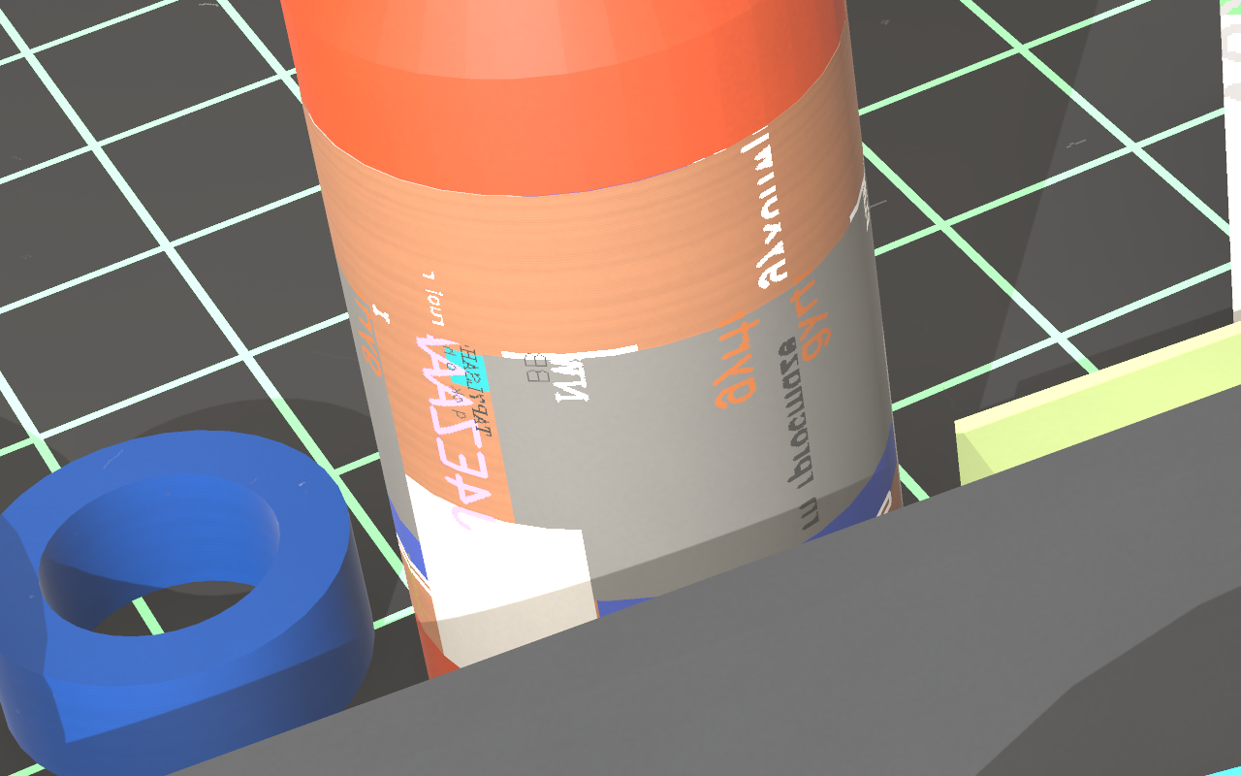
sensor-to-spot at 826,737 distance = 41.1 centimetres
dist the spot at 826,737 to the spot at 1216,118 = 20.3 centimetres
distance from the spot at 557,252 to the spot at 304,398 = 13.4 centimetres
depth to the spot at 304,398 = 56.2 centimetres
